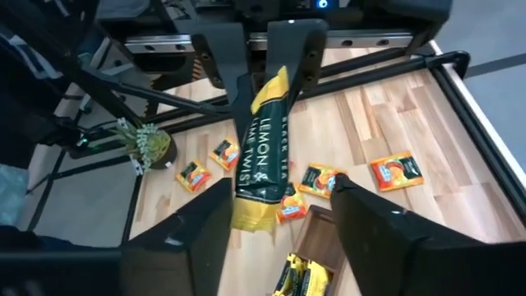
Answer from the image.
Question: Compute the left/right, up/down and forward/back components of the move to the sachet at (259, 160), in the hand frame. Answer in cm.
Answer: Left 1.1 cm, up 1.0 cm, forward 0.9 cm

